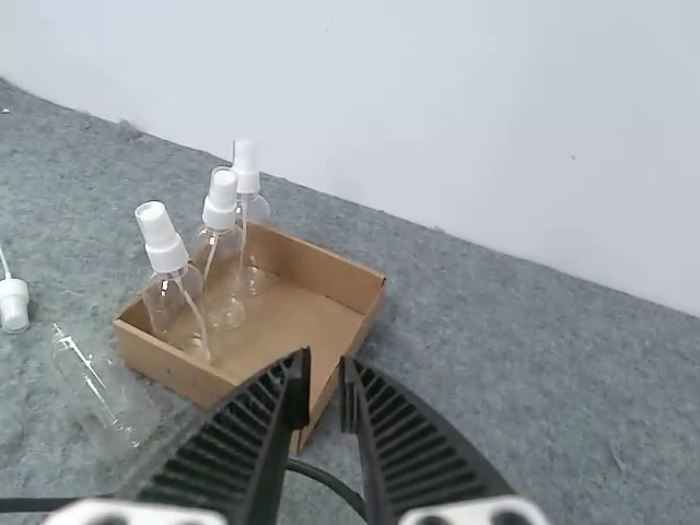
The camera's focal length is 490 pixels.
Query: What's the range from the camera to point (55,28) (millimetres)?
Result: Approximately 583 millimetres.
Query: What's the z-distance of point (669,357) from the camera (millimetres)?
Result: It's about 499 millimetres away.
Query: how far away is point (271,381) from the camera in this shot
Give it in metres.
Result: The depth is 0.116 metres.
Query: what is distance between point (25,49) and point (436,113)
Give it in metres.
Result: I'd say 0.523 metres.
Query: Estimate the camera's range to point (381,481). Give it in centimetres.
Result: 8.6 centimetres.
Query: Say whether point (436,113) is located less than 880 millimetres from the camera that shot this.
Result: Yes.
